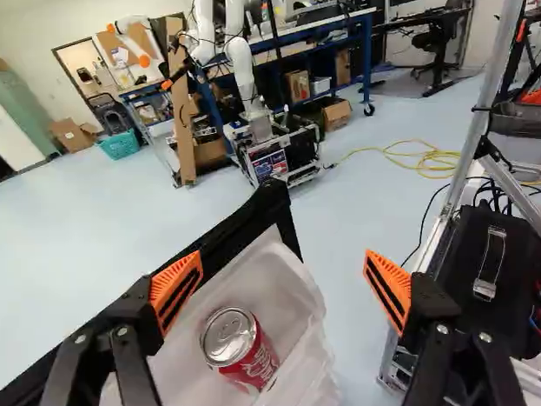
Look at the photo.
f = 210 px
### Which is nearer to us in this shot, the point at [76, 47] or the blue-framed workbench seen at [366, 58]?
blue-framed workbench seen at [366, 58]

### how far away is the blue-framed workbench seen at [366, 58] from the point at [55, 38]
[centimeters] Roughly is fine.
620

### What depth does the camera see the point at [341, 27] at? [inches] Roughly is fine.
77

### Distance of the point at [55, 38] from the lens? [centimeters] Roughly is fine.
438

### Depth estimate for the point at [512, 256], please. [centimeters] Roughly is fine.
36

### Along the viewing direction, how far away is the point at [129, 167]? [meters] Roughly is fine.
3.14

